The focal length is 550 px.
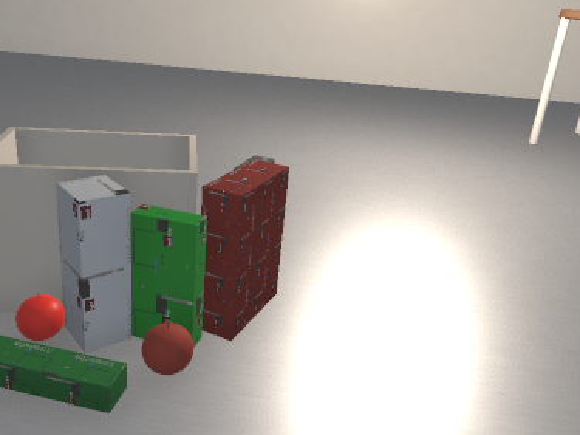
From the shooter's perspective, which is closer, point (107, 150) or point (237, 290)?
point (237, 290)

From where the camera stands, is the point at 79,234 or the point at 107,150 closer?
the point at 79,234

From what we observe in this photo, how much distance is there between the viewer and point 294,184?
1395mm

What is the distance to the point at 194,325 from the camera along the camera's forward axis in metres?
0.72

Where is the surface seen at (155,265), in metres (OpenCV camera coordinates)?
(-0.174, 0.062, 0.697)

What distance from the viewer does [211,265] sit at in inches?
28.91

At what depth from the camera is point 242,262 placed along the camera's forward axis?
0.73 m

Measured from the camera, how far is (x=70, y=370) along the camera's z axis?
2.021 ft

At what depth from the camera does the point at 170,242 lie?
2.228ft

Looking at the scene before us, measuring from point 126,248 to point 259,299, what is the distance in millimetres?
228

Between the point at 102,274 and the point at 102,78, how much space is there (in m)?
2.13

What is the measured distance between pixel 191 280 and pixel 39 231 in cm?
22.6

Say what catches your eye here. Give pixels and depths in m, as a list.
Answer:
- box (167,270): 0.695 m

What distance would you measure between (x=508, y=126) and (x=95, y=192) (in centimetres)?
204.1

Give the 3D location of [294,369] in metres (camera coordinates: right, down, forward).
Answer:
(0.004, 0.197, 0.725)

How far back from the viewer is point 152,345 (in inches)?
25.89

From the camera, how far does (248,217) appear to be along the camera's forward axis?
716 mm

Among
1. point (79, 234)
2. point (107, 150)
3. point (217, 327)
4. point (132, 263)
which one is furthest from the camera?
point (107, 150)
